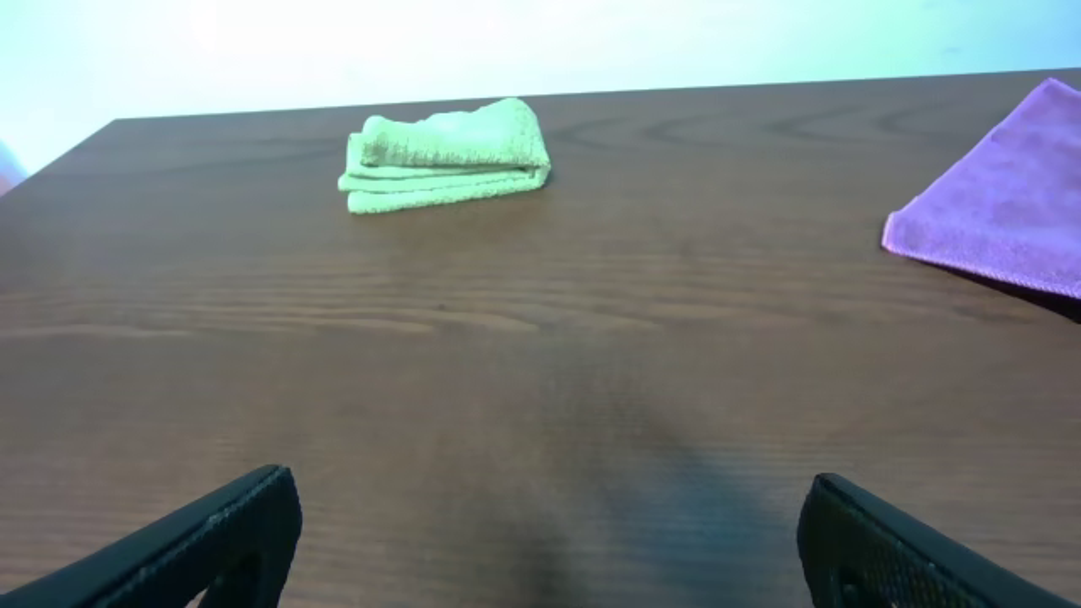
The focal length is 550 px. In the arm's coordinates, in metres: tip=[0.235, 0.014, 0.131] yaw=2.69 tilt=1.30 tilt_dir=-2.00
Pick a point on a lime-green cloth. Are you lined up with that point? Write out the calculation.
Lime-green cloth: pixel (448, 154)
Where the gripper would land if lowered vertically: below the image
Error right in the image ~ -0.082 m
Error up in the image ~ 0.339 m
Image right, in the arm's axes = (cos(yaw), sin(yaw)) = (cos(2.69), sin(2.69)) = (-0.900, 0.436)
Image up, in the arm's axes = (-sin(yaw), cos(yaw)) = (-0.436, -0.900)
Move = error right * image right + error up * image up = -0.082 * (-0.900, 0.436) + 0.339 * (-0.436, -0.900) = (-0.074, -0.341) m
Target = tip + move = (0.235, 0.014) + (-0.074, -0.341) = (0.161, -0.327) m
Distance to move = sqrt((-0.074)**2 + (-0.341)**2) = 0.349 m
Lined up (within 0.02 m)? 0.349 >= 0.02, so no
